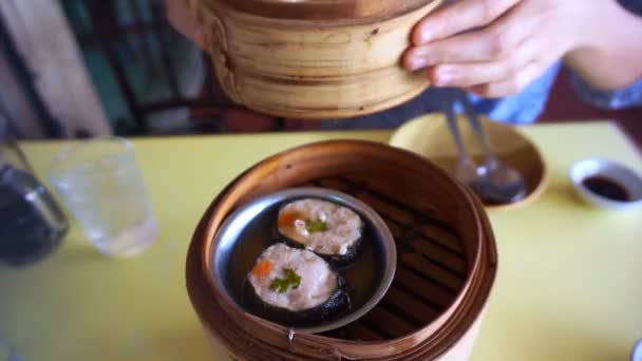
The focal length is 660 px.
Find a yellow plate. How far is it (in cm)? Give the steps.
Position in the image: (499, 139)
Edges: (400, 127), (546, 169)
Apparent size = sqrt((546 - 400)^2 + (169 - 127)^2) = 152 px
Real size: about 15.7 cm
Distance from the camera = focal length * real size / apparent size = 660 * 15.7 / 152 = 68.2 cm
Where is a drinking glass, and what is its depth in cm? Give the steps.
Position in the image: (107, 195)
Edges: (77, 146), (140, 251)
Apparent size = sqrt((140 - 77)^2 + (251 - 146)^2) = 122 px
Real size: about 11.7 cm
Distance from the camera = focal length * real size / apparent size = 660 * 11.7 / 122 = 63.3 cm
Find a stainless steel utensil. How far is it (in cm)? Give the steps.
Position in the image: (491, 169)
Edges: (451, 91), (506, 202)
Apparent size = sqrt((506 - 451)^2 + (202 - 91)^2) = 124 px
Real size: about 12.2 cm
Distance from the camera = focal length * real size / apparent size = 660 * 12.2 / 124 = 64.9 cm
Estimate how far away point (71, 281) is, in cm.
59.1
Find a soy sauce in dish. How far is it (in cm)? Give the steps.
Position in the image: (607, 188)
Edges: (584, 179), (630, 197)
Apparent size = sqrt((630 - 584)^2 + (197 - 179)^2) = 49 px
Real size: about 4.8 cm
Distance from the camera = focal length * real size / apparent size = 660 * 4.8 / 49 = 64.7 cm
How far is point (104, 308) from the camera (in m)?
0.57
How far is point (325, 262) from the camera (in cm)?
48.0
